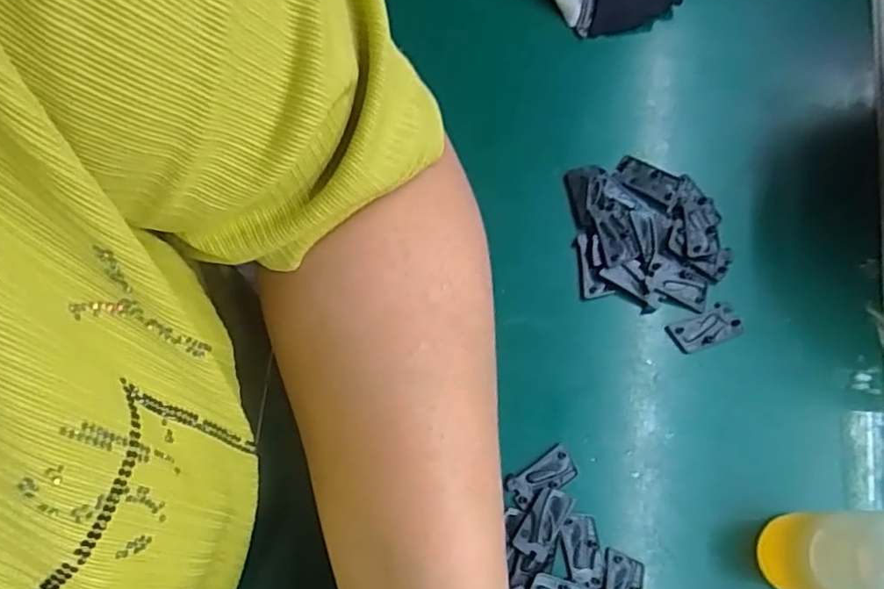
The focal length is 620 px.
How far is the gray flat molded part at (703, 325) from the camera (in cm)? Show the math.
Edges: (674, 344), (737, 316)
True size ≈ 3.4 cm
Size in pixels = √((737 - 674)² + (344 - 316)²) = 69 px
Depth = focal length · true size / size in pixels = 620 · 3.4 / 69 = 30.6 cm
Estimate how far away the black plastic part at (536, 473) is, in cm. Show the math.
Edges: (505, 504), (572, 460)
True size ≈ 3.7 cm
Size in pixels = √((572 - 505)² + (504 - 460)²) = 80 px
Depth = focal length · true size / size in pixels = 620 · 3.7 / 80 = 28.7 cm
